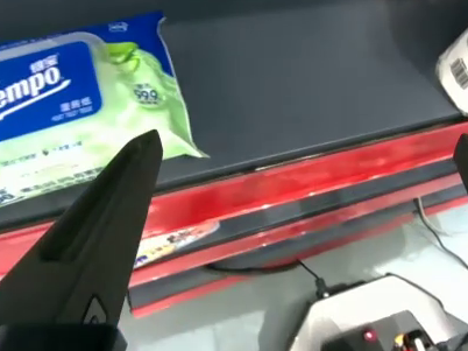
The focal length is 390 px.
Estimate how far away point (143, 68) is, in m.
0.273
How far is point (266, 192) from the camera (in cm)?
32.3
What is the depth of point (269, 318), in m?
1.097
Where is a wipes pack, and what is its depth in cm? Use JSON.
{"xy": [30, 107], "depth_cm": 24.5}
